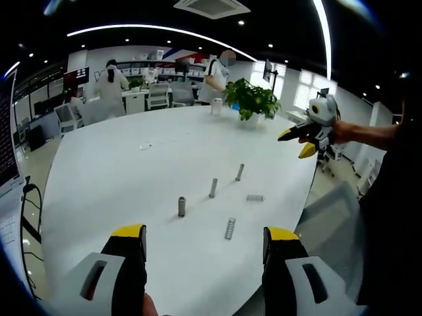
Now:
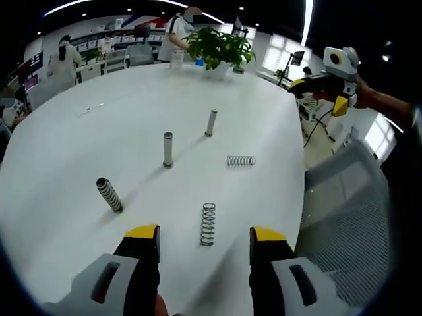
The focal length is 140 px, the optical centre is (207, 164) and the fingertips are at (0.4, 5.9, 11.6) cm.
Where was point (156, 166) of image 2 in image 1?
[204, 195]
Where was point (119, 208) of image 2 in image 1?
[182, 214]
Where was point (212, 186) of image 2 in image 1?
[236, 211]
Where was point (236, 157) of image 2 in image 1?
[253, 195]
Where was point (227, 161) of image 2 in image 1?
[246, 197]
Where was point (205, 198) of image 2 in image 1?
[230, 217]
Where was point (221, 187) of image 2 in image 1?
[240, 212]
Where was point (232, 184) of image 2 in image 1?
[248, 211]
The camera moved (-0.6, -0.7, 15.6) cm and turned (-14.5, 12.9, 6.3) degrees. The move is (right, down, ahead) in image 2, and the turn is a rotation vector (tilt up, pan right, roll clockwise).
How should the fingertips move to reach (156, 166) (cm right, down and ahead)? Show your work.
In image 1: (204, 195)
Lens distortion: too large to triangulate
Estimated depth: about 20.2 cm
Right of the camera: about -7.7 cm
Down from the camera: about 0.3 cm
From the fingertips = (right, down, depth) - fingertips = (-7.7, 0.3, 20.2) - (0.4, 5.9, 11.6) = (-8.1, -5.6, 8.6) cm
Is that point where the fingertips would close? no
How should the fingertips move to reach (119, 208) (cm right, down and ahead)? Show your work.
In image 1: (182, 214)
Lens distortion: too large to triangulate
Estimated depth: about 13.8 cm
Right of the camera: about -10.7 cm
Down from the camera: about 5.3 cm
From the fingertips = (right, down, depth) - fingertips = (-10.7, 5.3, 13.8) - (0.4, 5.9, 11.6) = (-11.1, -0.6, 2.2) cm
Is that point where the fingertips would close? no
